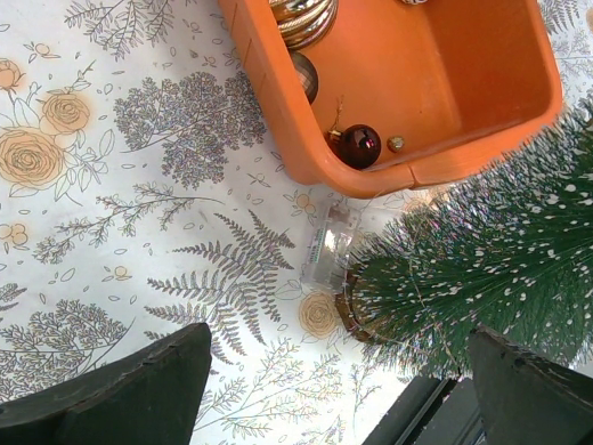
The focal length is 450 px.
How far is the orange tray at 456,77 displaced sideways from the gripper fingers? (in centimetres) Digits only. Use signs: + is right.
+11.8
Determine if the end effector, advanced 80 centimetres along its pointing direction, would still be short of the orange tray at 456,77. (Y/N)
N.
